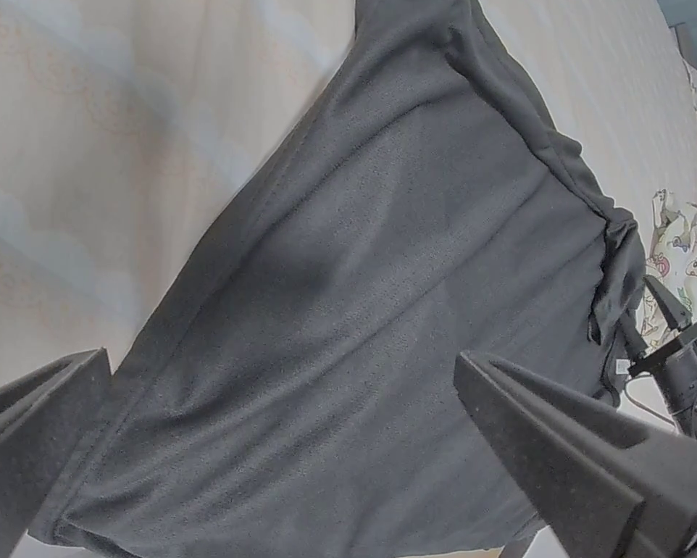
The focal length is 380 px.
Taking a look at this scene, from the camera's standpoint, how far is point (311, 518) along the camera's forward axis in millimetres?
209

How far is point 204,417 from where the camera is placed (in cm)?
15.4

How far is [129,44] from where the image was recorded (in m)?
0.113

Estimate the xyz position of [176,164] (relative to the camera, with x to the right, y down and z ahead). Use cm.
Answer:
(-6.8, -4.4, 13.5)

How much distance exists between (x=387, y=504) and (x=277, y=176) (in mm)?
221

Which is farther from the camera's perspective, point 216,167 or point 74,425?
point 216,167

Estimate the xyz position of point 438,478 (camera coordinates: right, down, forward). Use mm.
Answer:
(68, 146, 272)

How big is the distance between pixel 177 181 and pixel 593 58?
1.712ft

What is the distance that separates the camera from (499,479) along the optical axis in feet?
1.074

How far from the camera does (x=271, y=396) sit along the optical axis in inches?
6.64

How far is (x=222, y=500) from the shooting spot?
0.172 metres

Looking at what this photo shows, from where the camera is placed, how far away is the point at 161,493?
0.152m

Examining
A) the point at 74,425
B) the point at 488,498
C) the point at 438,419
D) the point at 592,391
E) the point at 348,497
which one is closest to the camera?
the point at 74,425

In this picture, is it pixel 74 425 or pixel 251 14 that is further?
pixel 251 14

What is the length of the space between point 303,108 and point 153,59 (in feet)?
0.239

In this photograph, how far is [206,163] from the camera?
14.1 centimetres

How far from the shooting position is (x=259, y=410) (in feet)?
0.548

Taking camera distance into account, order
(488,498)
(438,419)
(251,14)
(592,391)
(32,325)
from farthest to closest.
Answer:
1. (592,391)
2. (488,498)
3. (438,419)
4. (251,14)
5. (32,325)

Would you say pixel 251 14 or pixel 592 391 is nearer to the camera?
pixel 251 14

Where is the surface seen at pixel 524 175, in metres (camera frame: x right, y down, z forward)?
(0.135, -0.072, 0.270)

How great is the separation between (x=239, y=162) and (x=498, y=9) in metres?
0.266

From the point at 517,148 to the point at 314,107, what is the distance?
0.583ft

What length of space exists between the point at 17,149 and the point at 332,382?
171mm
